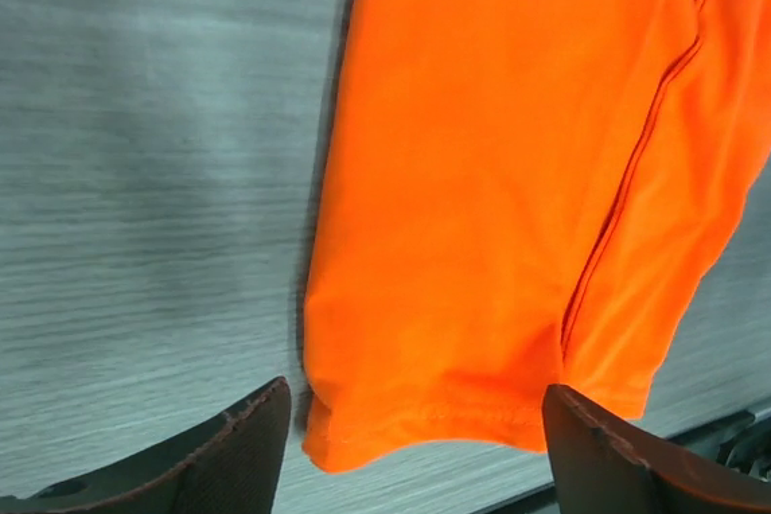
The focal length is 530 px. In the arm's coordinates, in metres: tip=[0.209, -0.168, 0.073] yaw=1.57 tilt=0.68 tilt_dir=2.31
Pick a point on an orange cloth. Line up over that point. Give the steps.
Orange cloth: pixel (545, 163)
Where the gripper would land: (348, 321)
Gap right in the image ≈ 0.082 m
Gap up in the image ≈ 0.049 m
Image right, in the arm's axes = (cos(yaw), sin(yaw)) = (cos(1.57), sin(1.57)) = (0.001, 1.000)
Image up, in the arm's axes = (-sin(yaw), cos(yaw)) = (-1.000, 0.001)
Move = gap right × image right + gap up × image up = 0.082 × (0.001, 1.000) + 0.049 × (-1.000, 0.001) = (-0.049, 0.082) m
Target = tip + move = (0.209, -0.168) + (-0.049, 0.082) = (0.160, -0.086) m
Length of the move = √((-0.049)² + 0.082²) = 0.096 m
Lined up before moving (within 0.02 m)? 0.096 ≥ 0.02, so no
